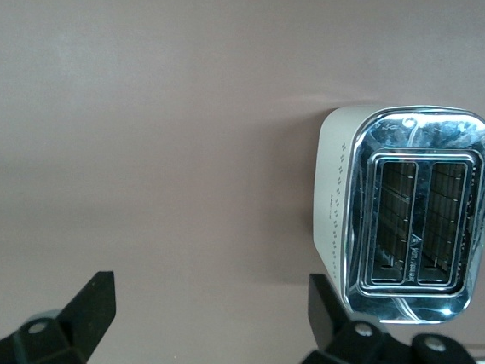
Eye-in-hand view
What direction, left or right, puts the gripper in line with the toaster at (403, 182)? Tell me briefly. Hmm, right.
How far forward must the end effector still travel before its fingertips come level with the toaster at (403, 182)? Tell me briefly. Roughly 19.7 centimeters.
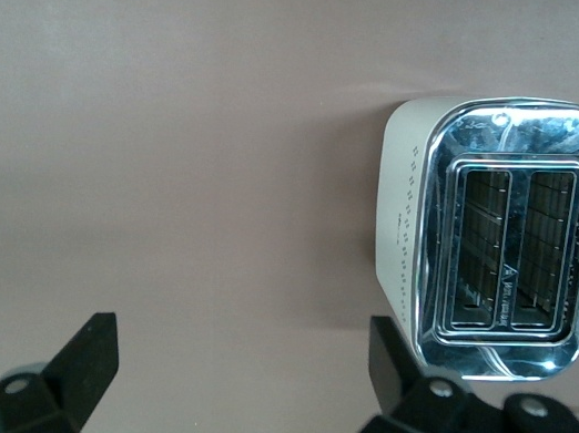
What direction, left or right, puts the gripper in line with the toaster at (493, 200)? Tell me briefly. Hmm, right.
How far forward must the end effector still travel before its fingertips come level with the toaster at (493, 200)? Tell me briefly. Roughly 19.8 centimeters.
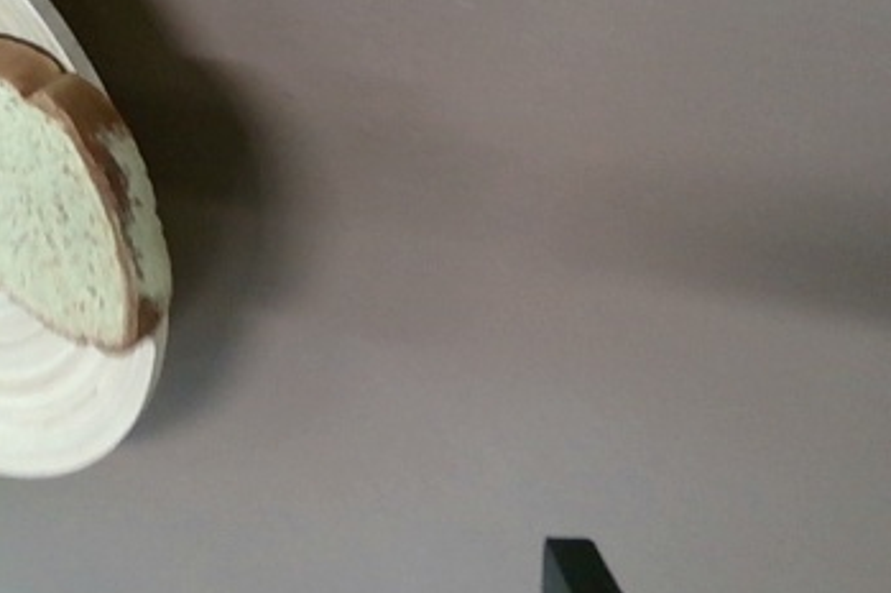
What direction, left or right, puts the gripper in line with the bread at (26, 154)? Tell me briefly. Hmm, left.
How far forward must the end effector still travel before its fingertips come level with the bread at (26, 154)? Tell me briefly. Roughly 15.9 centimeters.
